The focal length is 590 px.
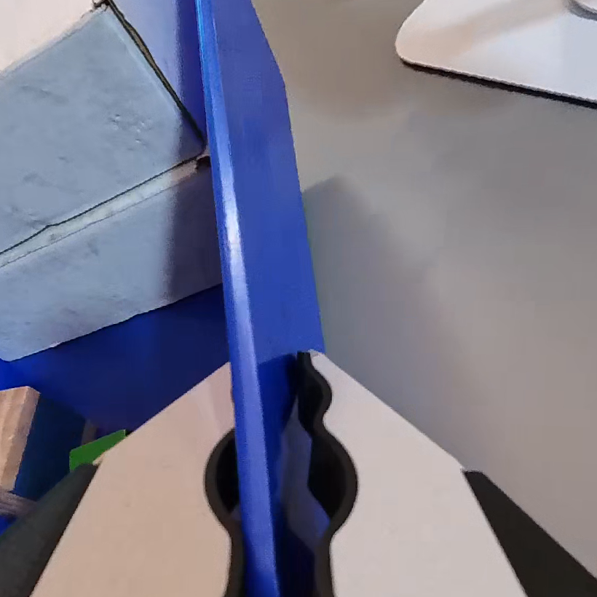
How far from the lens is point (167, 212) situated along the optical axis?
8.63 inches

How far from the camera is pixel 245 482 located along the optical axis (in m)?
0.093

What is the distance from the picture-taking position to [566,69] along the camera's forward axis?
28.8 cm

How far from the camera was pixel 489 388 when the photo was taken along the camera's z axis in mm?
212

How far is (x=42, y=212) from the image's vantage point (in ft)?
0.721

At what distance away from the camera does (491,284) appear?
0.239 m

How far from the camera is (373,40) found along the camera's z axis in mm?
381

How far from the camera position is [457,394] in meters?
0.216
